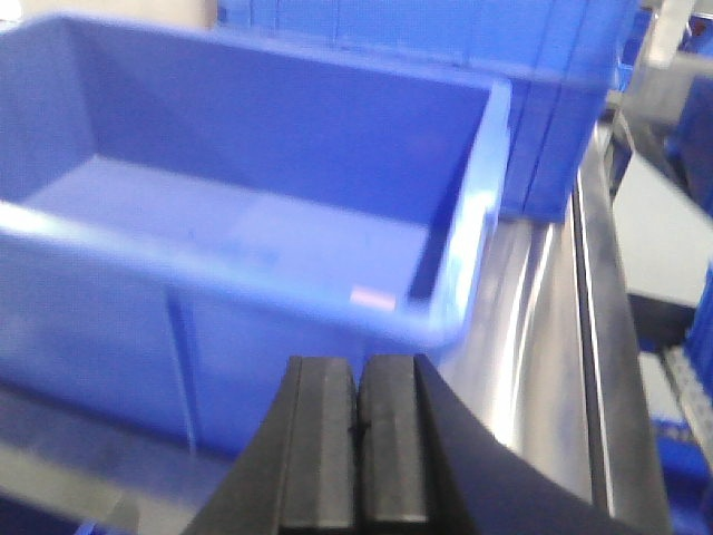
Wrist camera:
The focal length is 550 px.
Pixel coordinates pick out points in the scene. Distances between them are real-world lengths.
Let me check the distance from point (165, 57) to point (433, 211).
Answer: 317 mm
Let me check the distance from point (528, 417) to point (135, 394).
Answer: 270 mm
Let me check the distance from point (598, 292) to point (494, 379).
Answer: 144 mm
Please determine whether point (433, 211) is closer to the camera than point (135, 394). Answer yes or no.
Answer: no
